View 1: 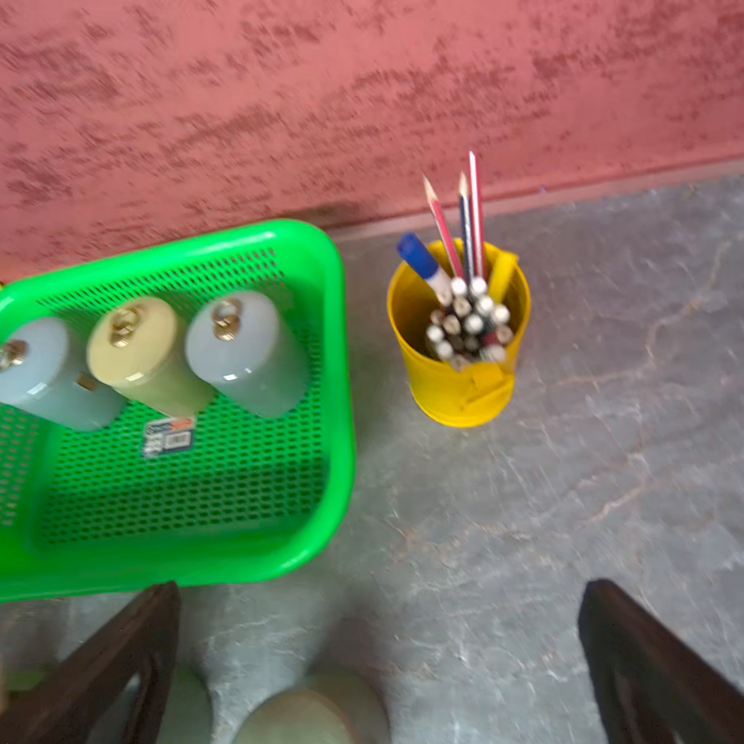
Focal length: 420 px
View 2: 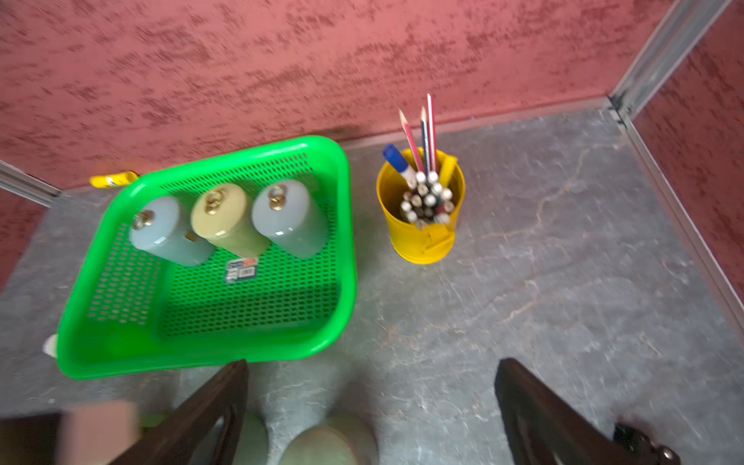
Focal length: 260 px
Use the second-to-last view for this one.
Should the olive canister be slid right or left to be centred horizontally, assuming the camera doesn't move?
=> Right.
